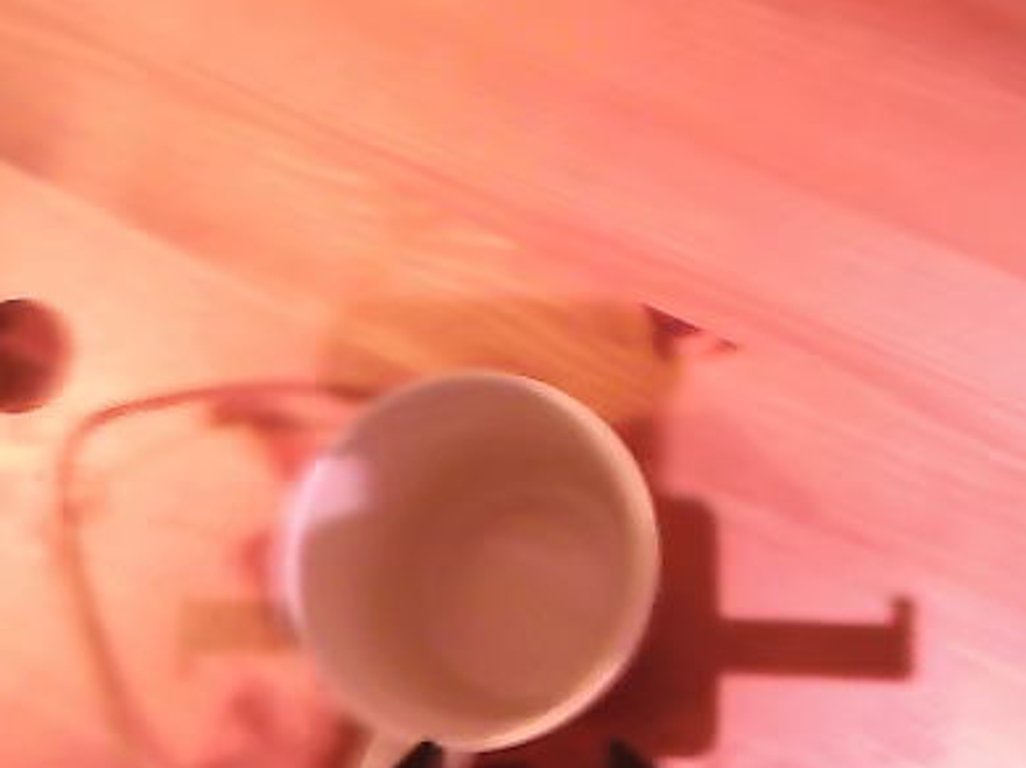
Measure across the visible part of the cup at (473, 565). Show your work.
Real size ≈ 8.2 cm
Edge pixels: (405, 387), (538, 736)
Size in the image = √((538 - 405)² + (736 - 387)²) = 373 px
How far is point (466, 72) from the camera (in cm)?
36.3
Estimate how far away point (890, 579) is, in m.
0.31
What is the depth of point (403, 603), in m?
0.33
